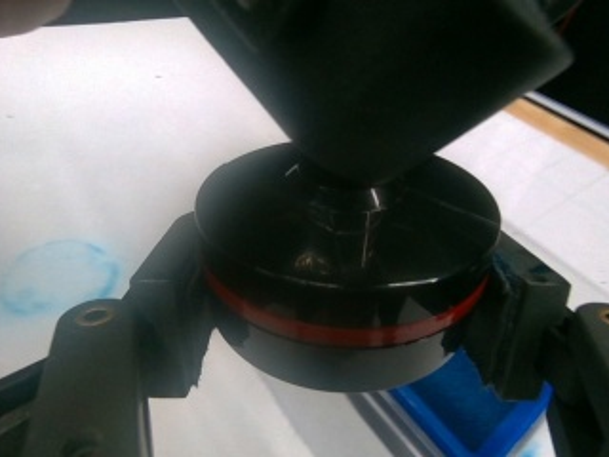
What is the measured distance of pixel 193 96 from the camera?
0.32 metres

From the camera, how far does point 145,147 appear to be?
0.27 meters

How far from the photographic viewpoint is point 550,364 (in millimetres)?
75

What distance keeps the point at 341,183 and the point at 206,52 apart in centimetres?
35.8

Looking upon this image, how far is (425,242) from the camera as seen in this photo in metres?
0.08

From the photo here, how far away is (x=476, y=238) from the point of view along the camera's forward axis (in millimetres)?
81

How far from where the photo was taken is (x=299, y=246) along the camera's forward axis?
0.253 ft

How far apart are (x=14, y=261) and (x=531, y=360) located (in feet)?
0.69

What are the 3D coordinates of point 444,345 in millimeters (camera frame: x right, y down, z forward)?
(28, 23, 83)

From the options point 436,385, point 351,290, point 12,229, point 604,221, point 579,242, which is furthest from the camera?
point 604,221

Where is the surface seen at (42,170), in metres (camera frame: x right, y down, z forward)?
(-0.152, -0.034, 0.236)

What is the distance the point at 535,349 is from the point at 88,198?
8.75 inches

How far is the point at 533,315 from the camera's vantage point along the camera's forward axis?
77 millimetres

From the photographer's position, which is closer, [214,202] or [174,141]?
[214,202]

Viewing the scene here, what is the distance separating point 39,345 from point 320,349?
0.14 metres

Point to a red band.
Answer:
[351, 336]

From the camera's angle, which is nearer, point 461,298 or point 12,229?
point 461,298

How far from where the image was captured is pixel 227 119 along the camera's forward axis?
307 millimetres
